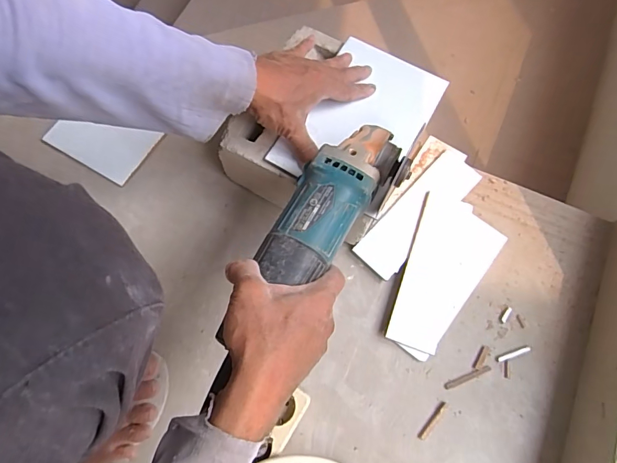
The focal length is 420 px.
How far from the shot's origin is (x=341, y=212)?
0.36 m

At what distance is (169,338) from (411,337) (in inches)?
11.33

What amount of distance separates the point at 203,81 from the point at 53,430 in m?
0.29

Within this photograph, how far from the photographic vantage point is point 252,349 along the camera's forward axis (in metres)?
0.28

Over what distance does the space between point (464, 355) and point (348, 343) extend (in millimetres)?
138

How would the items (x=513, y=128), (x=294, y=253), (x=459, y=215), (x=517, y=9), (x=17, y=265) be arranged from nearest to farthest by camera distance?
(x=17, y=265) → (x=294, y=253) → (x=459, y=215) → (x=513, y=128) → (x=517, y=9)

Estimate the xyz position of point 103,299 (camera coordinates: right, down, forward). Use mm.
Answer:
(-72, 24, 146)

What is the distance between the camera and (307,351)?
0.31 meters

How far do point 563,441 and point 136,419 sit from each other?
0.47 meters

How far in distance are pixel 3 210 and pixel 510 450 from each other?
0.52 m

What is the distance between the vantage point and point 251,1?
4.364 feet

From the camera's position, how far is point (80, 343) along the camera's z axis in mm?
136

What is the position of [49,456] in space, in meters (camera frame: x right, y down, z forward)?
(-0.091, 0.079, 0.146)

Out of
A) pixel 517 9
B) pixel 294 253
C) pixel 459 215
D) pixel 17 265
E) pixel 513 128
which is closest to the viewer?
pixel 17 265

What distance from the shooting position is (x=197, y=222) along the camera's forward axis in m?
0.55

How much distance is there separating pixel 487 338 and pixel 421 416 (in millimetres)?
122

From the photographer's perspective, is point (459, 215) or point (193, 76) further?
point (459, 215)

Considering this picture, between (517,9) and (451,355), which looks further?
(517,9)

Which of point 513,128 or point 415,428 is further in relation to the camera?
point 513,128

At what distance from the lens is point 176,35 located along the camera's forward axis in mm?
341

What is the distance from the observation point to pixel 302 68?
42.2cm

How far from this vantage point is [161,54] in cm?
32.9

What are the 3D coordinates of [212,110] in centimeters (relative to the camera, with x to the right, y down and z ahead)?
(-9.0, -11.4, 39.3)
